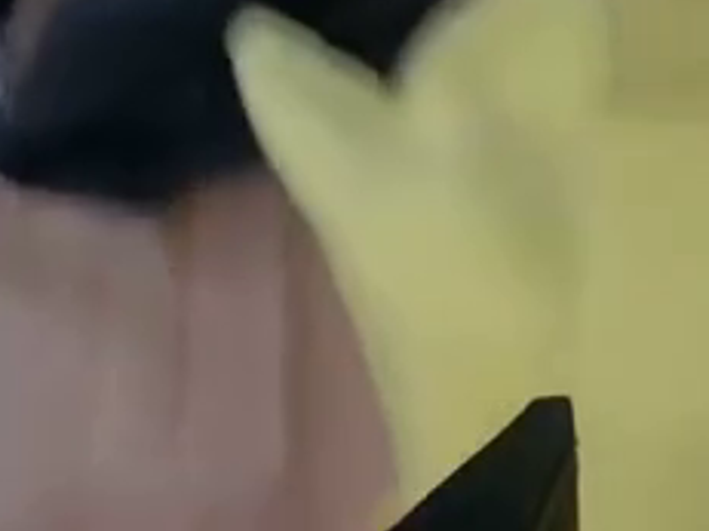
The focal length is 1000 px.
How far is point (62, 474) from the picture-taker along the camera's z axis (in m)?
0.401

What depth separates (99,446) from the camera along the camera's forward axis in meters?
0.395

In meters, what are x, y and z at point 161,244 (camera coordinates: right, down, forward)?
(-0.074, -0.009, 0.429)

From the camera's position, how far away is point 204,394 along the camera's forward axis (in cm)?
36.9

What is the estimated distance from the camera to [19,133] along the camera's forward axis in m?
0.421

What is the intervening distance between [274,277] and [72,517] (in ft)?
0.369

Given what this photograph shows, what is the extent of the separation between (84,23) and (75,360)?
13.3 cm

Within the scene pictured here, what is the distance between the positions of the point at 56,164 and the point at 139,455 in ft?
0.402

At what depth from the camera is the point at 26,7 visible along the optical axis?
623 millimetres

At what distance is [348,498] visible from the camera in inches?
11.92

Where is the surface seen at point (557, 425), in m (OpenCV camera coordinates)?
(0.020, 0.016, 0.096)

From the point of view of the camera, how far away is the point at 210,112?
1.316 ft

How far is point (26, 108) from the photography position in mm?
419

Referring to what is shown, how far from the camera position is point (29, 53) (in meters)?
0.424

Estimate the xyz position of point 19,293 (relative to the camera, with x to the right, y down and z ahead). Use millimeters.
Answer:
(-143, 12, 483)
